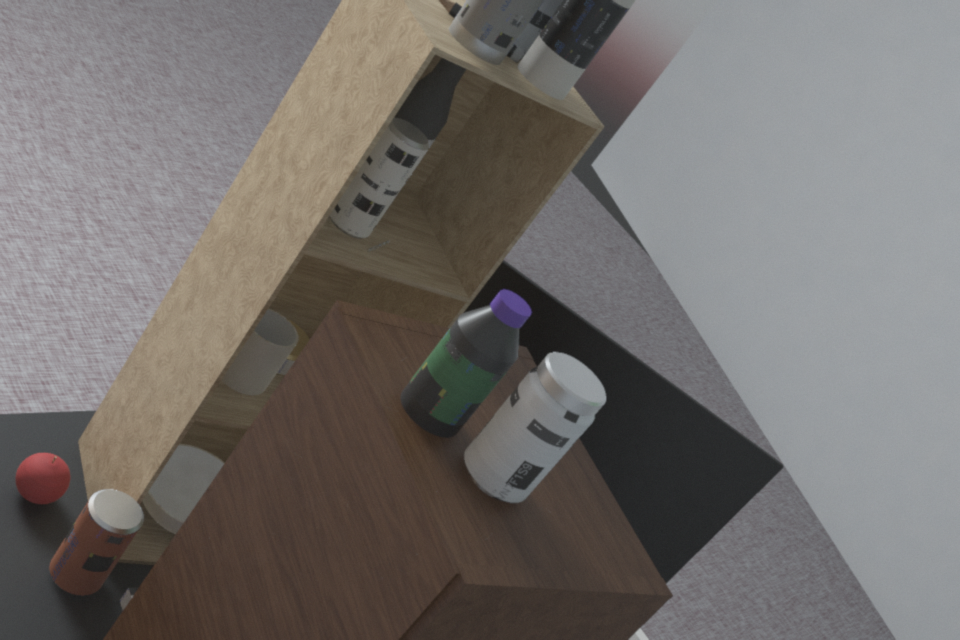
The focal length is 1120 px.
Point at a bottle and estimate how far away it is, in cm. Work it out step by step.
Position in the image: (466, 366)
Endpoints: (418, 425), (520, 297)
Span in the image = √((520 - 418)² + (425 - 297)²) = 164 px
Real span ≈ 13.3 cm
Depth = focal length · real span / span in the image = 1120 · 13.3 / 164 = 90.8 cm
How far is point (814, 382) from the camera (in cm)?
514.2
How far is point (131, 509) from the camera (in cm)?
130.3
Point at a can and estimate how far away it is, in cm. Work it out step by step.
Position in the image: (380, 179)
Endpoints: (344, 232), (414, 127)
Span in the image = √((414 - 344)² + (232 - 127)²) = 126 px
Real span ≈ 13.9 cm
Depth = focal length · real span / span in the image = 1120 · 13.9 / 126 = 123.6 cm
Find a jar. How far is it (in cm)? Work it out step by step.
Position in the image: (534, 428)
Endpoints: (482, 490), (585, 367)
Span in the image = √((585 - 482)² + (490 - 367)²) = 160 px
Real span ≈ 12.6 cm
Depth = focal length · real span / span in the image = 1120 · 12.6 / 160 = 88.2 cm
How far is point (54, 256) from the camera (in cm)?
317.6
